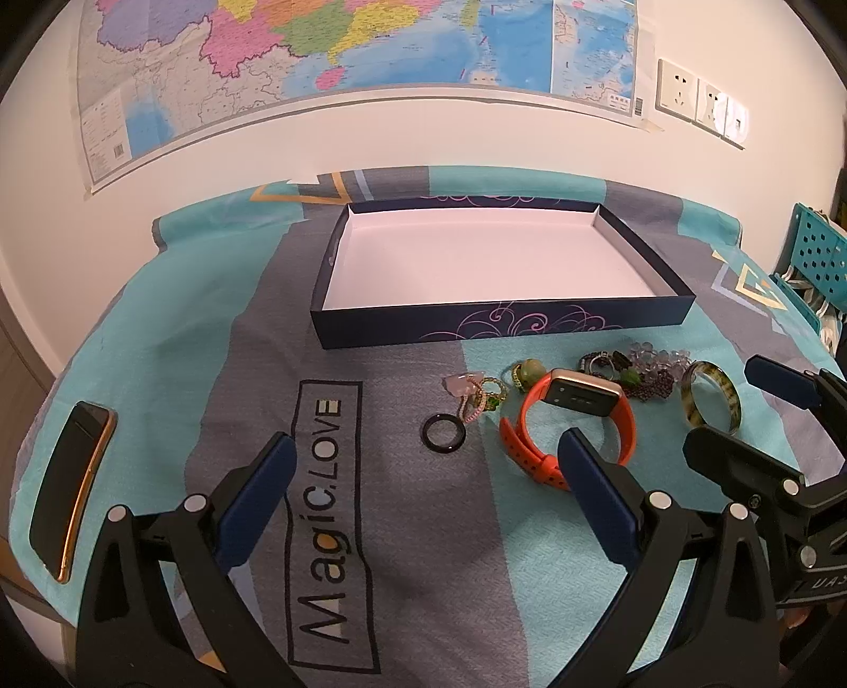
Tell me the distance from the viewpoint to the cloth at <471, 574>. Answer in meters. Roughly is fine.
approx. 0.11m
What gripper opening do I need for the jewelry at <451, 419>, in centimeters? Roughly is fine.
approx. 2cm
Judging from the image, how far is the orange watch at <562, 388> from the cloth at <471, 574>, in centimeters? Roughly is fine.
approx. 10cm
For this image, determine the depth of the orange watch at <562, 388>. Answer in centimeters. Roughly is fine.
approx. 16cm
